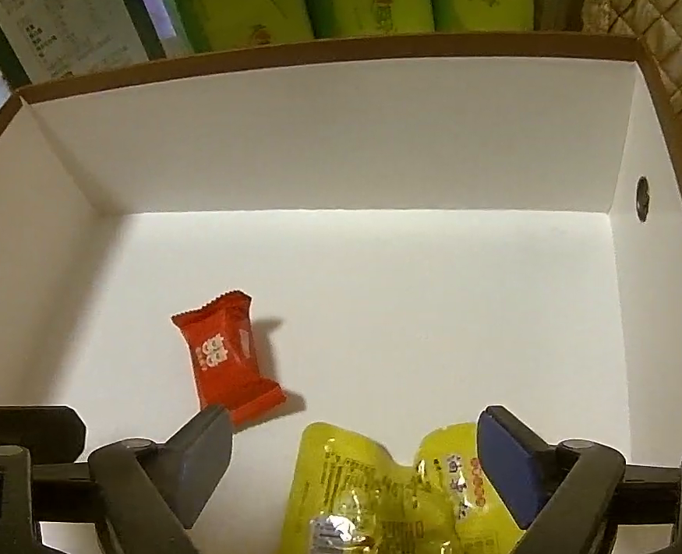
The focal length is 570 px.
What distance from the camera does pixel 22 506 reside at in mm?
67

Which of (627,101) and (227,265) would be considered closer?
(627,101)

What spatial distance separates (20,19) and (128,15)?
0.089 metres

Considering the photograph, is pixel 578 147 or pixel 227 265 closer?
pixel 578 147

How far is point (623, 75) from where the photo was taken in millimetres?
229

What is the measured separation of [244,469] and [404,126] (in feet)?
0.600

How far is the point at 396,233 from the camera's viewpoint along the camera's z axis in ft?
1.073

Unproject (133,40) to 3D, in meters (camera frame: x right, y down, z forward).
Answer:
(-0.167, -0.189, 0.422)

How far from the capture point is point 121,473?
8.4 cm

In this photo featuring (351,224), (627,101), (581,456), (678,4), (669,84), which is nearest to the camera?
(581,456)

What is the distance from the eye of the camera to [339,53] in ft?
0.831

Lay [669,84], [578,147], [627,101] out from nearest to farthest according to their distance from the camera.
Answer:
[627,101]
[578,147]
[669,84]

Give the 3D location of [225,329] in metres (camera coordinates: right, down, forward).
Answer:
(-0.056, 0.025, 0.279)

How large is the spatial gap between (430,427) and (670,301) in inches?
4.76

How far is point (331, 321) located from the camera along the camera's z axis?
303 millimetres

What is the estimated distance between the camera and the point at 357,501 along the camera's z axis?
232 mm

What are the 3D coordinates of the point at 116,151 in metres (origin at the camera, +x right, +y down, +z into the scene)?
(-0.136, -0.076, 0.331)

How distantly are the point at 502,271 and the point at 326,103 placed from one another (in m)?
0.125

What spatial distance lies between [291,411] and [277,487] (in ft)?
0.127

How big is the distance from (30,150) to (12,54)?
0.107 metres

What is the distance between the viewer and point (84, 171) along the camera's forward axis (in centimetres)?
34.9

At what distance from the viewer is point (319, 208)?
347 millimetres

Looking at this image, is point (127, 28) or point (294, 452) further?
point (127, 28)
